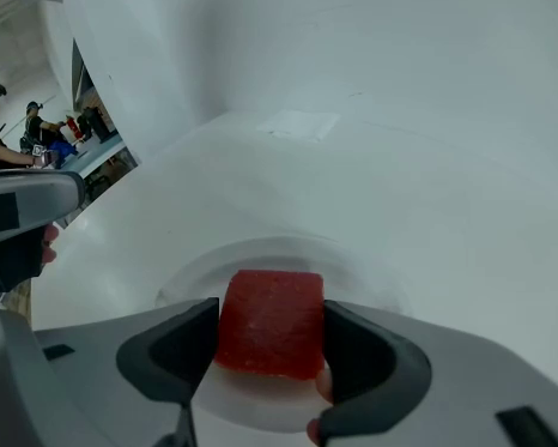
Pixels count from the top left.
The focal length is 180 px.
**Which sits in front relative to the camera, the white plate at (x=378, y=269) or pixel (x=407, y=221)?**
The white plate at (x=378, y=269).

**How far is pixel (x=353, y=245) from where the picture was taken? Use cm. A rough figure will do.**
15 cm.

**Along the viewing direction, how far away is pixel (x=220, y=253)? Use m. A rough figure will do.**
0.17 m.

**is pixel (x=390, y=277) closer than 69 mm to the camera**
No.

